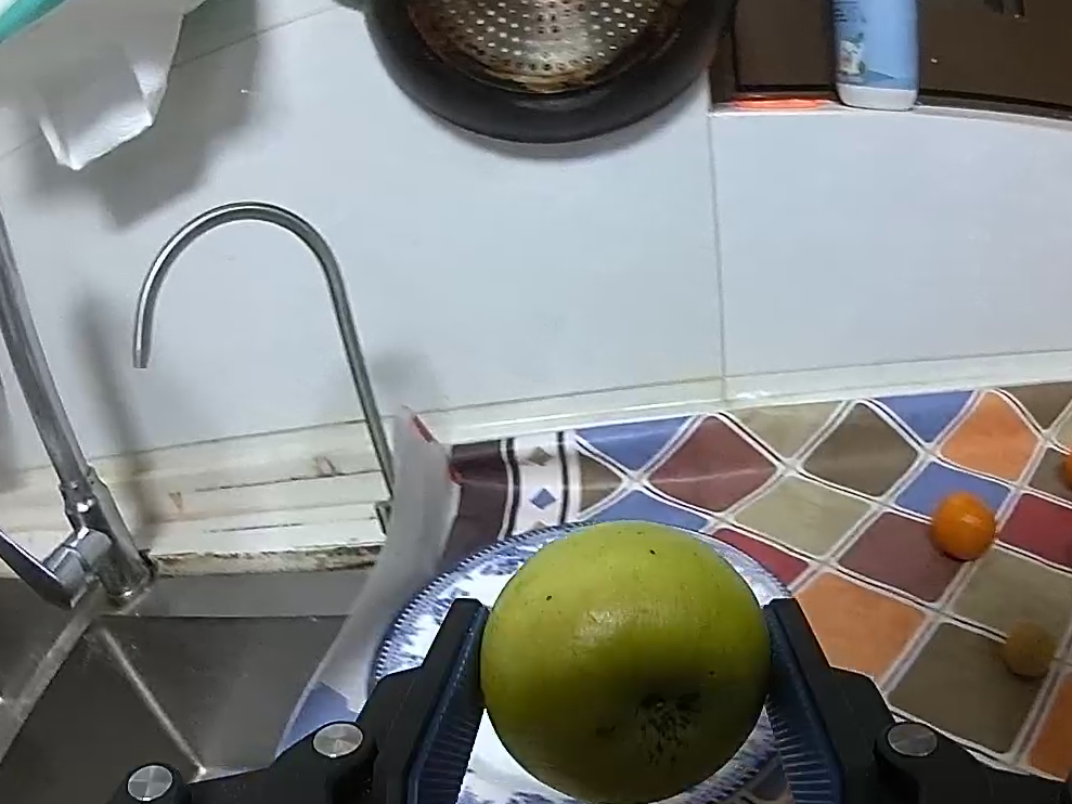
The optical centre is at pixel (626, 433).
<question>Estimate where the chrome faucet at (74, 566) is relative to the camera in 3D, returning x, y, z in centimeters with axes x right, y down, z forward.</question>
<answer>(-40.5, 9.0, 36.1)</answer>
